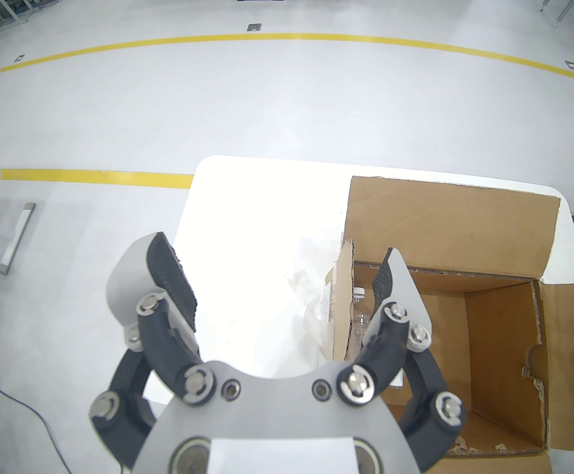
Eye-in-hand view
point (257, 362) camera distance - 0.42 m
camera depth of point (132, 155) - 1.36 m
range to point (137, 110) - 1.48 m
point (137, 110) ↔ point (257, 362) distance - 1.86 m
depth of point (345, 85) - 1.44 m
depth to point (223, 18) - 1.78 m
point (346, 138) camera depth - 1.31 m
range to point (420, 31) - 1.60 m
